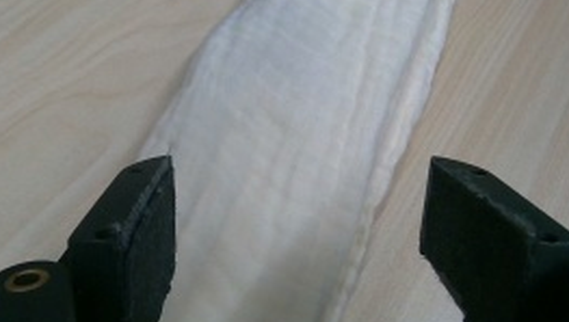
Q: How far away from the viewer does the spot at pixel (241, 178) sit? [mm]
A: Approximately 154 millimeters
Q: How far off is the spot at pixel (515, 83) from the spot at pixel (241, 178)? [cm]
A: Approximately 11.8 centimeters
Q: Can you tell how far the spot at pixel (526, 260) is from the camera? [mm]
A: Approximately 71 millimeters
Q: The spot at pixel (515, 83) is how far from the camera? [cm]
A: Approximately 19.0 centimeters
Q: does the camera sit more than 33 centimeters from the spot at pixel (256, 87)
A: No
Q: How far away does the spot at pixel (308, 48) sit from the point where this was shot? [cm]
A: Approximately 18.3 centimeters
